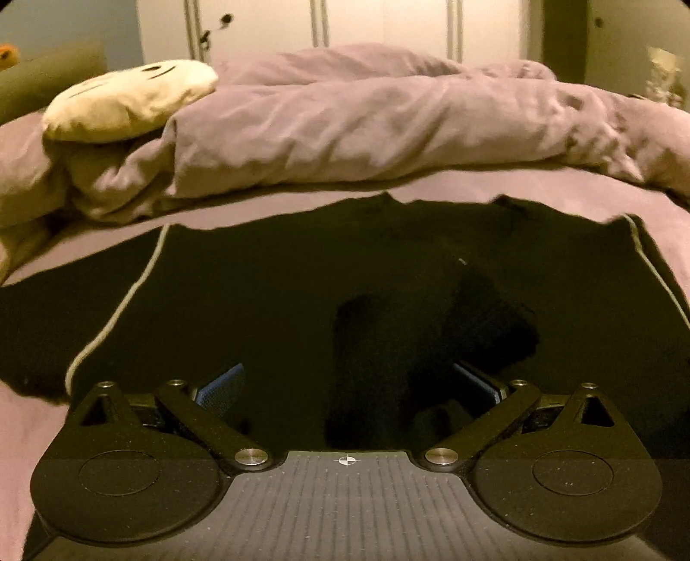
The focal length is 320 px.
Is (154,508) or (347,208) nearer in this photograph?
(154,508)

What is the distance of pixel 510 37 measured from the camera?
4.424 feet

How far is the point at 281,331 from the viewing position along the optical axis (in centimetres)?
20.5

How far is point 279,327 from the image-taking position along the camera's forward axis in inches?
8.19

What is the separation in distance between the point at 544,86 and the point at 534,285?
1.413 feet

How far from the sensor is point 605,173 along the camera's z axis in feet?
1.382

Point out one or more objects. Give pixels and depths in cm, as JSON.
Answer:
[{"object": "black garment", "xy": [302, 281], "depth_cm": 24.2}, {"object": "mauve bed sheet", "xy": [475, 186], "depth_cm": 38.2}, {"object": "crumpled mauve duvet", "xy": [367, 125], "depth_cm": 38.3}, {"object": "cream smiley pillow", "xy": [130, 99], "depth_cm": 31.7}]

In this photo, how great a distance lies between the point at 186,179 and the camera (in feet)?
1.245

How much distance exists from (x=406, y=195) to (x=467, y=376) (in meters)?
0.308

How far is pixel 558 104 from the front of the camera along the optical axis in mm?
394

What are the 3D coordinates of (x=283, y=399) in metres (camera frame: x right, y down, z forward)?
(-0.034, 0.064, 0.168)

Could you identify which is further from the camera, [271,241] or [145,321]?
[271,241]

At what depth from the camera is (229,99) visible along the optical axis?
0.389m

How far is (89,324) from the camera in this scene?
0.675 feet

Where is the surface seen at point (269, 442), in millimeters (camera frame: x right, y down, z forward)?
(-39, 82, 149)

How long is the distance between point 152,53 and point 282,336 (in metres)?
2.405

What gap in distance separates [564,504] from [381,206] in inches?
11.87

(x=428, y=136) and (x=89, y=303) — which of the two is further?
(x=428, y=136)
